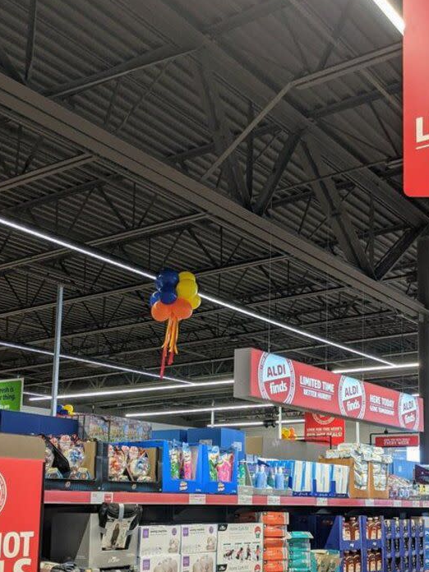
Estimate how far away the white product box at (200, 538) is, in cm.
410.5
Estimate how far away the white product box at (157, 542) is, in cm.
382.8
